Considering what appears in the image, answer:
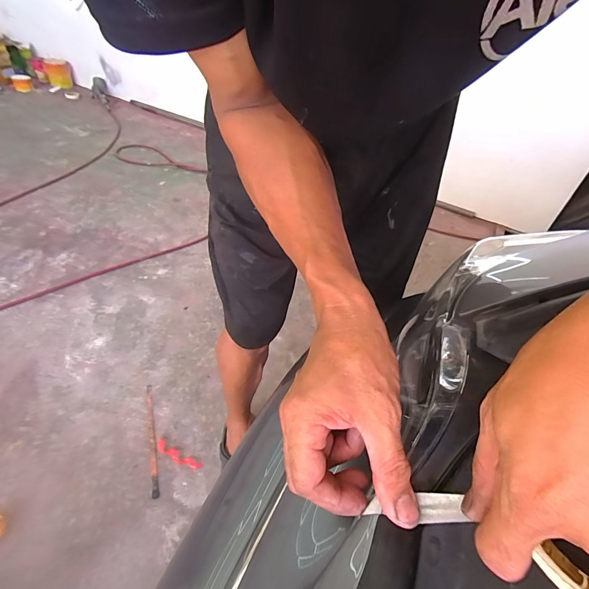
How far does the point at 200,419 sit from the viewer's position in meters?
0.97

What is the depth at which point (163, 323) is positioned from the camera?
1215 millimetres

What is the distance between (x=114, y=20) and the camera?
8.93 inches

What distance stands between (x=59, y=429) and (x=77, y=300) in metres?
0.51

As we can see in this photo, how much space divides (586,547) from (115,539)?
973 mm

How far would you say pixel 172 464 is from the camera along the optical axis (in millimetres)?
888

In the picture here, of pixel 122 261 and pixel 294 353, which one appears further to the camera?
pixel 122 261

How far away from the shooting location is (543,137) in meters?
1.70

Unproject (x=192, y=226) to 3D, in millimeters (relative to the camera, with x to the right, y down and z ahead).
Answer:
(-480, -323, 1626)

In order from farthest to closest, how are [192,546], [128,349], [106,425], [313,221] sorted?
[128,349] > [106,425] > [192,546] > [313,221]

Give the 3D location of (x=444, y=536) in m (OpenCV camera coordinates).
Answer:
(0.090, 0.144, 0.197)

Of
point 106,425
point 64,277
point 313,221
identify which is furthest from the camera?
point 64,277

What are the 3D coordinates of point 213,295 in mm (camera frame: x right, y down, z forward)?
(-307, 3, 1296)

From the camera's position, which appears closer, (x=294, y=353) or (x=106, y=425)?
(x=106, y=425)

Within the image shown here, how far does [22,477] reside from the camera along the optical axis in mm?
874

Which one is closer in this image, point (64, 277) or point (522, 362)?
point (522, 362)

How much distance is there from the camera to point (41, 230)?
158.2 cm

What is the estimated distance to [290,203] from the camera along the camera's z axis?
0.29 meters

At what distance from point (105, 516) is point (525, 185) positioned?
7.652ft

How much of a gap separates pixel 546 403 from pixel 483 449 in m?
0.06

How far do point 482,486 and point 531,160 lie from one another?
2155 mm

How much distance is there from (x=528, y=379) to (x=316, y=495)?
0.476ft

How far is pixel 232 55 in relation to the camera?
244 millimetres
